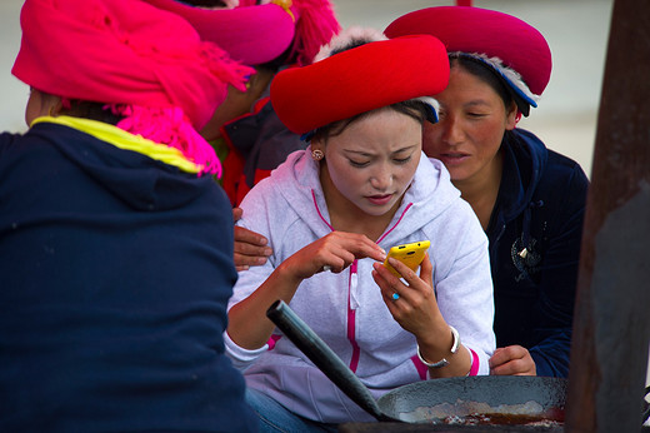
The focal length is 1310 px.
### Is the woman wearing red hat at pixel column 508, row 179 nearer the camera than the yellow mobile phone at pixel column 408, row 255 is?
No.

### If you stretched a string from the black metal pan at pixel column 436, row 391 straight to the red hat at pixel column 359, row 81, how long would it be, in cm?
46 centimeters.

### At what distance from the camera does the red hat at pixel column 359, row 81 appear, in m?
1.89 meters.

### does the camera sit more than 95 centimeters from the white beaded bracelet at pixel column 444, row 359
Yes.

